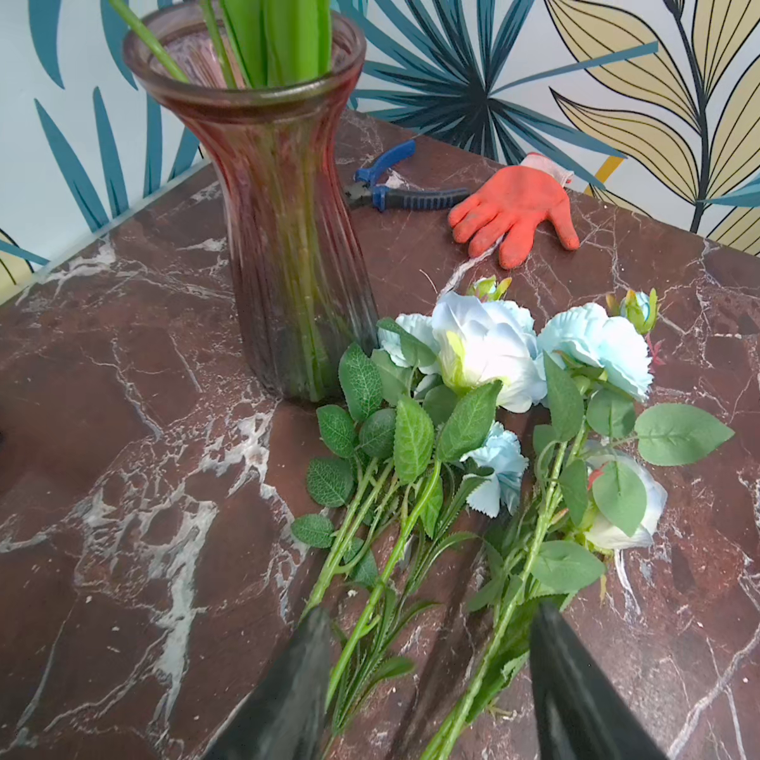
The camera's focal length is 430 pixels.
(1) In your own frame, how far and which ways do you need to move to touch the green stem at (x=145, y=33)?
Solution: 0.115 m left, 0.127 m up and 0.151 m forward
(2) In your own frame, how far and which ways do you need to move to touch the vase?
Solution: 0.076 m left, 0.018 m up and 0.186 m forward
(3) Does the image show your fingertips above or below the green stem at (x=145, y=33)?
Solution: below
